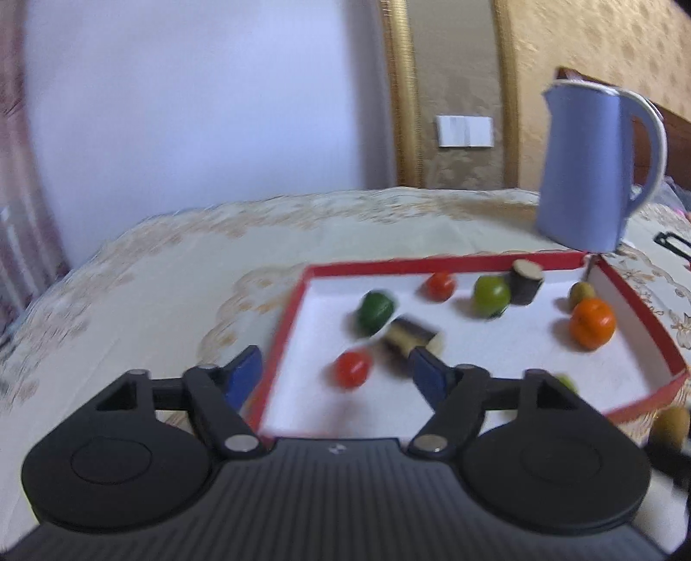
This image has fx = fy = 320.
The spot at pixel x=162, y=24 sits 644 mm from the camera.
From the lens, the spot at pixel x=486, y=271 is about 300 mm away.
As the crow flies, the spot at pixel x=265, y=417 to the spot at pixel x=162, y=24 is 1072 mm.
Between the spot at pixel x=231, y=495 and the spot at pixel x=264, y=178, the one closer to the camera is the spot at pixel x=231, y=495.
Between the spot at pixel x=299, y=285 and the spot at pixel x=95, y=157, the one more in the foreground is the spot at pixel x=299, y=285.
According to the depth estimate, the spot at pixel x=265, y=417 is 180 mm from the camera.
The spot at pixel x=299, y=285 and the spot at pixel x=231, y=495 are 250 mm apart.
